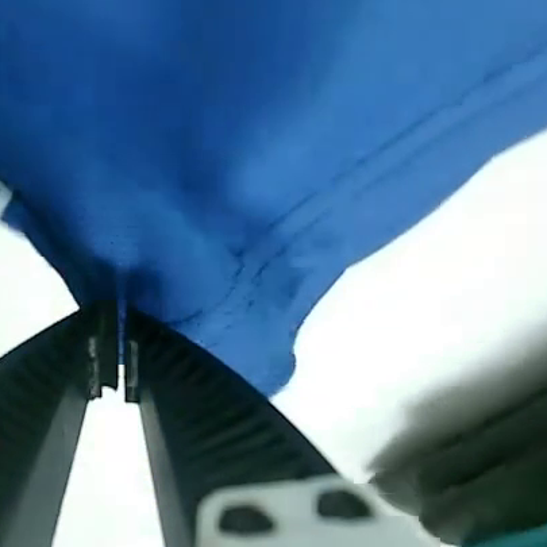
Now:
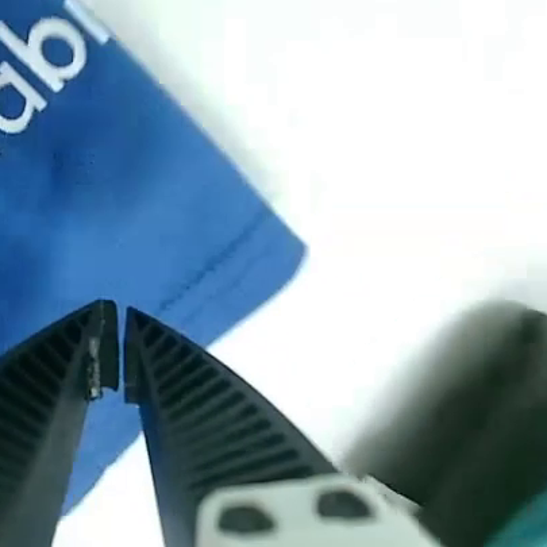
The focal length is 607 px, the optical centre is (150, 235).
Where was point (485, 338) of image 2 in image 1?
out of view
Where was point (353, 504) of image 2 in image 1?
on the gripper
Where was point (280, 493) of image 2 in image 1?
on the gripper
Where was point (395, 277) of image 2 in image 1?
out of view
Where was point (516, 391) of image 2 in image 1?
out of view
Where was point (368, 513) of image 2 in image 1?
on the gripper
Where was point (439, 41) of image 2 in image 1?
out of view
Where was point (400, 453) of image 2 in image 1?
out of view
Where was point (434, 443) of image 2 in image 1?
out of view
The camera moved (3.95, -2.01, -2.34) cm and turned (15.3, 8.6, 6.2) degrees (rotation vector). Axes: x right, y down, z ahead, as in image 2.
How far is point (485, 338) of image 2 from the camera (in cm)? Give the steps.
In image 1: out of view, so can't triangulate
Depth by eye ~ 19.0 cm
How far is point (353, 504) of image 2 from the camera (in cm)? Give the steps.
In image 1: it moves with the camera, so can't triangulate
Depth by eye ~ 7.7 cm
